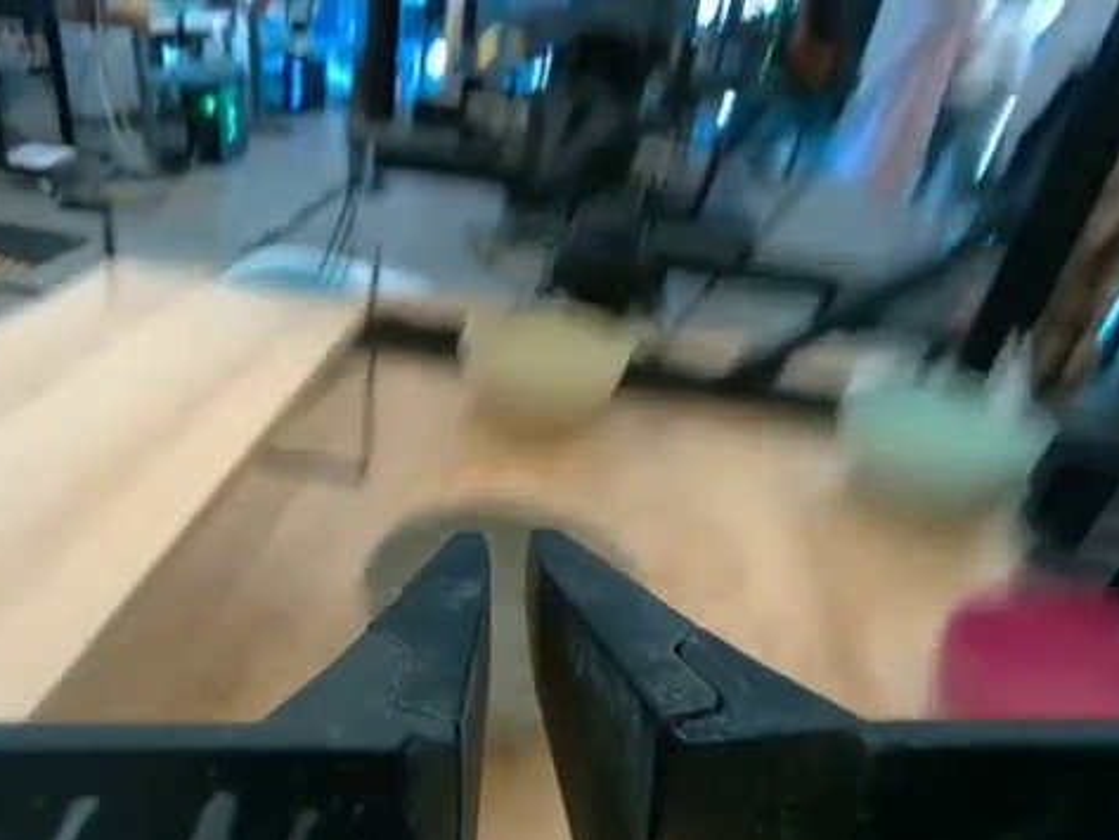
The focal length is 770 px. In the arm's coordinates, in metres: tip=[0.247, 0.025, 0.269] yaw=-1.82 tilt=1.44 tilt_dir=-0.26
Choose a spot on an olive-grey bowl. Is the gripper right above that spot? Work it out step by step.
Olive-grey bowl: at (393, 564)
Spot straight below the gripper: below the picture
Gap right in the picture ≈ -0.021 m
Gap up in the picture ≈ 0.261 m
Picture right, in the arm's axes = (cos(yaw), sin(yaw)) = (cos(-1.82), sin(-1.82)) = (-0.247, -0.969)
Picture up, in the arm's axes = (-sin(yaw), cos(yaw)) = (0.969, -0.247)
Move = gap right * picture right + gap up * picture up = -0.021 * (-0.247, -0.969) + 0.261 * (0.969, -0.247) = (0.258, -0.044) m
Target = tip + move = (0.247, 0.025) + (0.258, -0.044) = (0.505, -0.019) m
Length of the move = sqrt(0.258^2 + (-0.044)^2) = 0.262 m
Lined up (within 0.02 m)? 0.262 >= 0.02, so no
